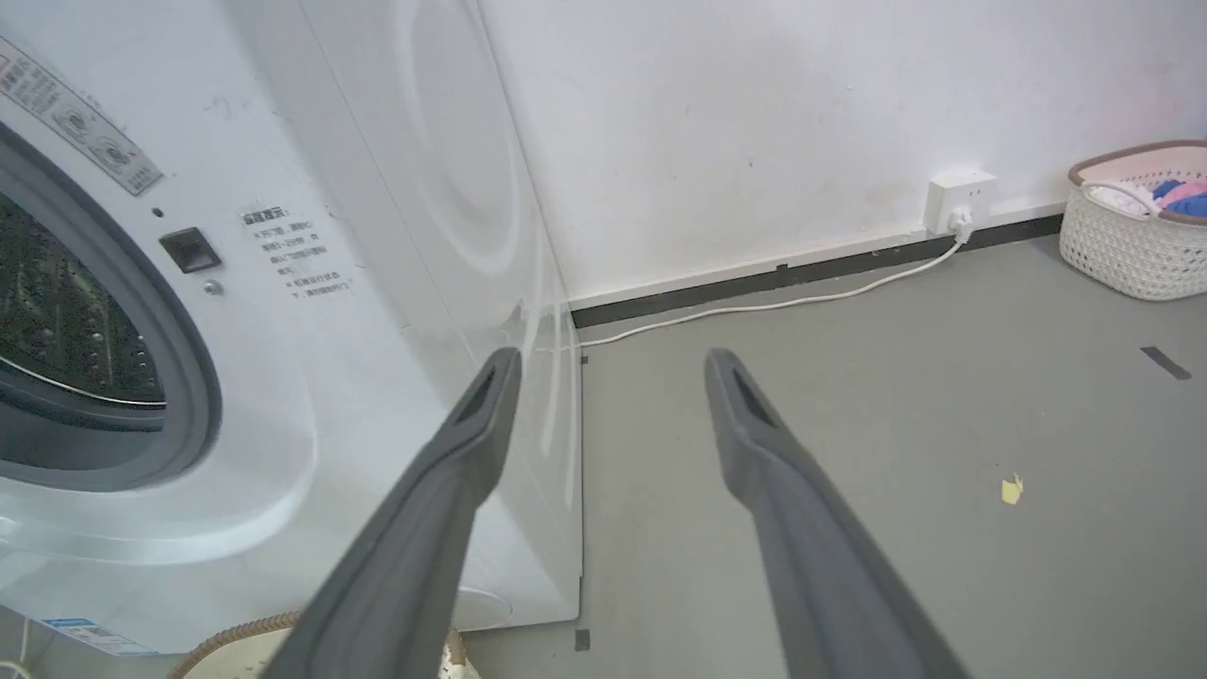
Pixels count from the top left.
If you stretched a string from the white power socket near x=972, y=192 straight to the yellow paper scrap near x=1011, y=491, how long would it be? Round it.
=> Going straight from the white power socket near x=972, y=192 to the yellow paper scrap near x=1011, y=491 covers 50 cm.
